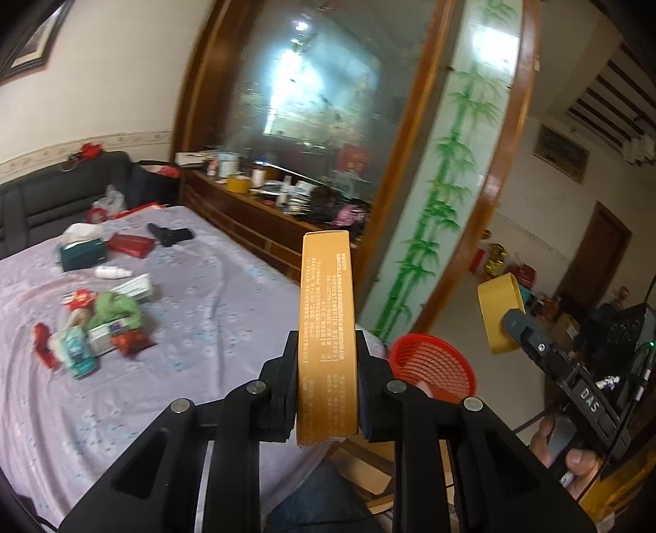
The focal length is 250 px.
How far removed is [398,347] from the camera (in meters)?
0.50

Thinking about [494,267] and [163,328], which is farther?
[494,267]

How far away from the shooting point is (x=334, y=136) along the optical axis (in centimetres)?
82.8

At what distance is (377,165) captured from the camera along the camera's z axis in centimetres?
77.7

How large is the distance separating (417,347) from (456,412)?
1.742ft

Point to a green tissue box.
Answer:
[82, 254]

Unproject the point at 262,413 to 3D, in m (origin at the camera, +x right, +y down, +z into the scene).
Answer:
(-0.020, 0.044, 0.068)

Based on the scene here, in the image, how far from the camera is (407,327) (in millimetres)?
884

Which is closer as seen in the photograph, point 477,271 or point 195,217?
point 195,217

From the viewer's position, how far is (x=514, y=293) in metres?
0.15

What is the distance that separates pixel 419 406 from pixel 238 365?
1.285 ft

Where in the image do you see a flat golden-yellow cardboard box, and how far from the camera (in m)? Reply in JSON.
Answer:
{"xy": [326, 328], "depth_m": 0.099}

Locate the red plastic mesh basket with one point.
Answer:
(432,367)

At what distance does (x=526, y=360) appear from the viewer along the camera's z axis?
6.274 ft

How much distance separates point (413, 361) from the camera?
561 millimetres

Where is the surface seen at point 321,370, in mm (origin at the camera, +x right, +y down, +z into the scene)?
(-2, 37, 89)

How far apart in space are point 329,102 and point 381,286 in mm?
720

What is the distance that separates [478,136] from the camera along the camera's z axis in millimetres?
558

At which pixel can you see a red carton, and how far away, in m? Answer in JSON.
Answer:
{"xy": [130, 244], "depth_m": 0.548}

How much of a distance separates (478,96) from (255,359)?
891 mm
